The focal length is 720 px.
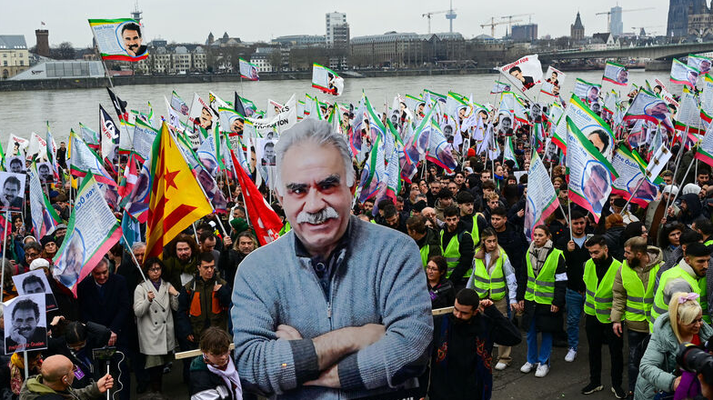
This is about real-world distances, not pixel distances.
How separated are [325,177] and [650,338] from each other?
8.86 feet

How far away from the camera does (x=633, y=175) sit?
9056mm

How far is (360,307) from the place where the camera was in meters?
3.07

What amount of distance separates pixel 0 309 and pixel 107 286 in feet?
3.97

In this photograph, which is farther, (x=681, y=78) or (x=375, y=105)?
(x=375, y=105)

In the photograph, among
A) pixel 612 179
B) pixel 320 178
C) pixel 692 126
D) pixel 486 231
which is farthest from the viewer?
pixel 692 126

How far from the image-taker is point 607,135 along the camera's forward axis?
869 centimetres

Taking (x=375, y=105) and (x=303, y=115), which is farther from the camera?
(x=375, y=105)

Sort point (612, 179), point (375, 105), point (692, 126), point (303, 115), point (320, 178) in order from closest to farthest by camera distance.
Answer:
1. point (320, 178)
2. point (612, 179)
3. point (692, 126)
4. point (303, 115)
5. point (375, 105)

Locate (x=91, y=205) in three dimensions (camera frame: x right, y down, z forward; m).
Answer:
(-2.21, 0.04, 6.07)

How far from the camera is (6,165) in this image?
11479 millimetres

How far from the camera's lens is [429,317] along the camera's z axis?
318 centimetres

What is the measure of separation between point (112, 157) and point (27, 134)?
1005 inches

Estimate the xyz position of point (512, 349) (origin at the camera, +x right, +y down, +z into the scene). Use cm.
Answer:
(165, 159, 764)

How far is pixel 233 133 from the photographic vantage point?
49.3ft

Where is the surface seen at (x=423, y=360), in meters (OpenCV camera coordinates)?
(0.29, 0.70, 3.15)

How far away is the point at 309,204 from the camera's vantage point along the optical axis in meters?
3.06

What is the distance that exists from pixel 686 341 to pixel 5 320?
4.43 metres

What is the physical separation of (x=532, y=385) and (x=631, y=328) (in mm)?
1140

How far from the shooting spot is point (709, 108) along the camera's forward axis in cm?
1316

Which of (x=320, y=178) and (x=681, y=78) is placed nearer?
(x=320, y=178)

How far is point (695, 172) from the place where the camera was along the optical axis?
1152 centimetres

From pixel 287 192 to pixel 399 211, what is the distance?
6.73m
